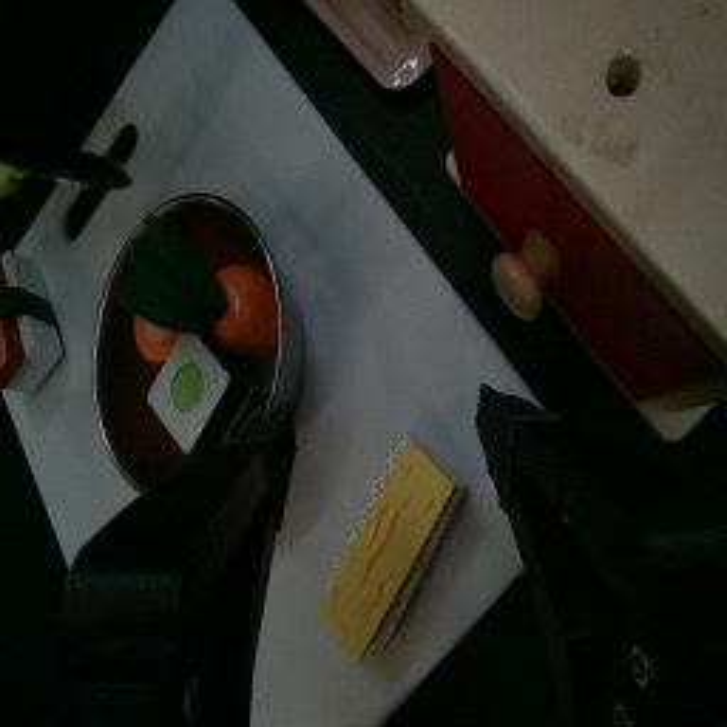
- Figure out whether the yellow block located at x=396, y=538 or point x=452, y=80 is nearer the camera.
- That would be point x=452, y=80.
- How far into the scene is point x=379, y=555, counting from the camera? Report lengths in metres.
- 0.194 metres from the camera.
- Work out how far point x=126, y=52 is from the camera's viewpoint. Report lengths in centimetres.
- It's 32.6 centimetres away.
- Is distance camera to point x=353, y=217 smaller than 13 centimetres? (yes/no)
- no
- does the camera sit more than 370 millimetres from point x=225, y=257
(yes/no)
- no
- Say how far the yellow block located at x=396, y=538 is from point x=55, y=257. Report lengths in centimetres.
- 29.5 centimetres or so.
